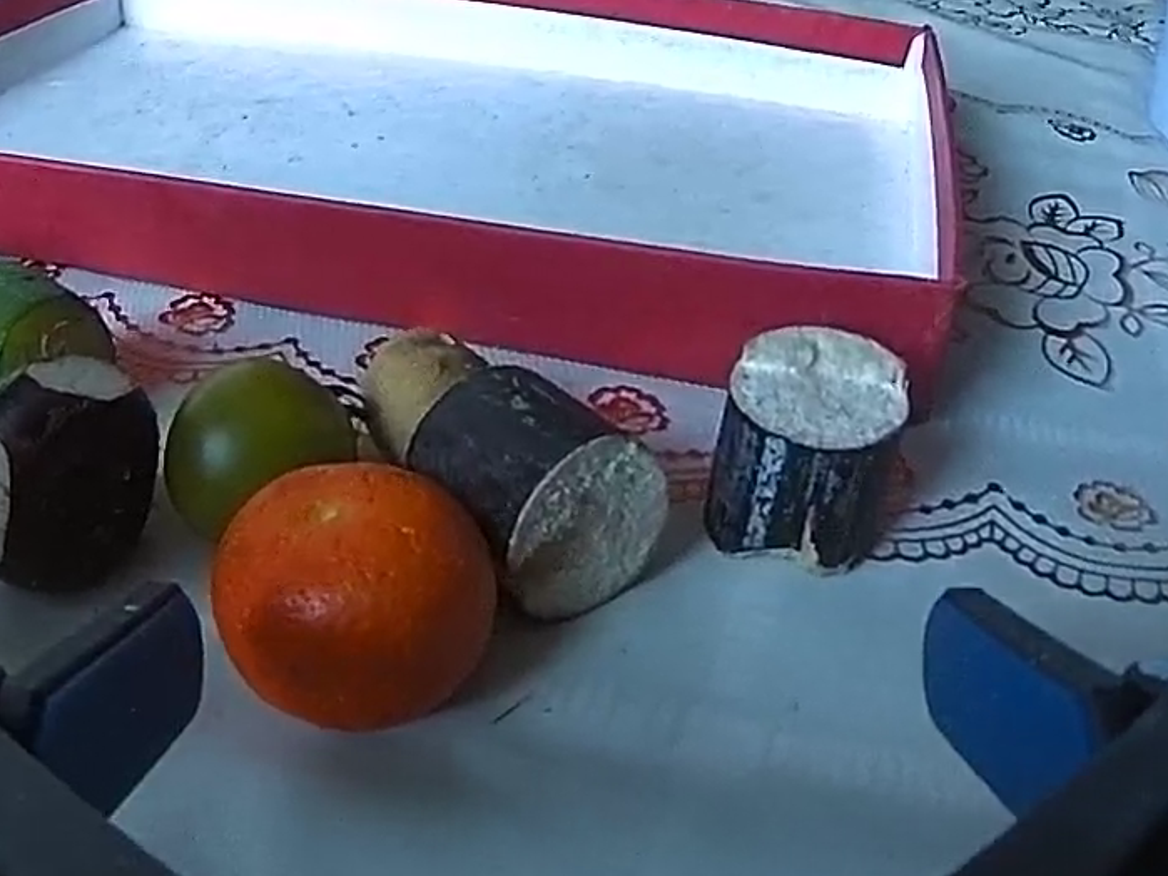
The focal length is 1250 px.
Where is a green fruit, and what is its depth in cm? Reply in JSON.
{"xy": [249, 418], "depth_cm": 21.0}
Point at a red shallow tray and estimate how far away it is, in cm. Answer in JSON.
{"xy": [620, 176], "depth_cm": 36.3}
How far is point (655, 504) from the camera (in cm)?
21.1
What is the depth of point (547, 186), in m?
0.355
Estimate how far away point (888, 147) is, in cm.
39.5
